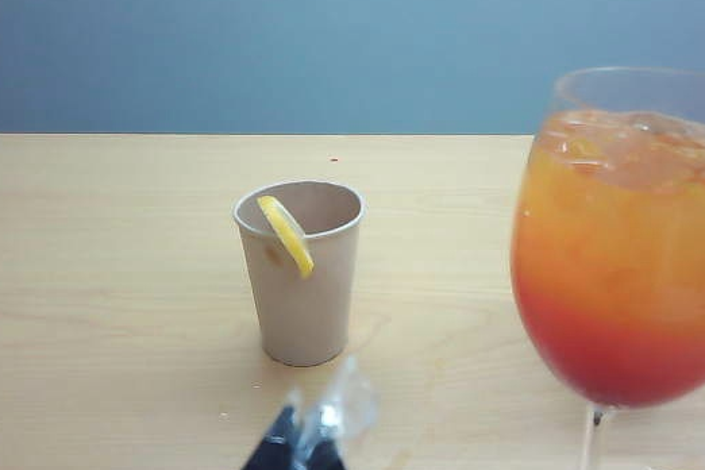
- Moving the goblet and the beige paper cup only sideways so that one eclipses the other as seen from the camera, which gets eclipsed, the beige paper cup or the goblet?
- the beige paper cup
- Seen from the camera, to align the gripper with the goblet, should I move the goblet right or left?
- left
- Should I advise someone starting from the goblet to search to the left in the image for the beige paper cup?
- yes
